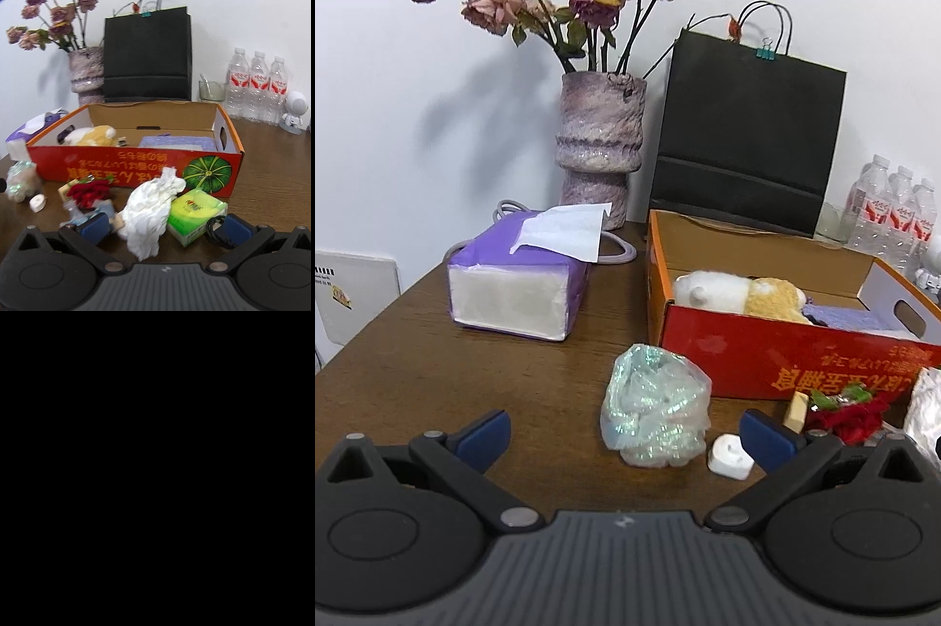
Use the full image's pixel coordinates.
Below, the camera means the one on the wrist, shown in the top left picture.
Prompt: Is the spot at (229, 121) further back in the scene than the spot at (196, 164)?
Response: Yes.

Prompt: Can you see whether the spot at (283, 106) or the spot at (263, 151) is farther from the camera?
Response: The spot at (283, 106).

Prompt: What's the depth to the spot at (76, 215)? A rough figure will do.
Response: 19 cm.

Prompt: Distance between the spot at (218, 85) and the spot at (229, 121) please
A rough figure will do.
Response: 28 cm.

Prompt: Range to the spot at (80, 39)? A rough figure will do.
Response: 48 cm.

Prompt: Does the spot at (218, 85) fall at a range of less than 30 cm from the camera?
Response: No.

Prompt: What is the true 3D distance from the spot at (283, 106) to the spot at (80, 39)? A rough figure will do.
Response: 71 cm.

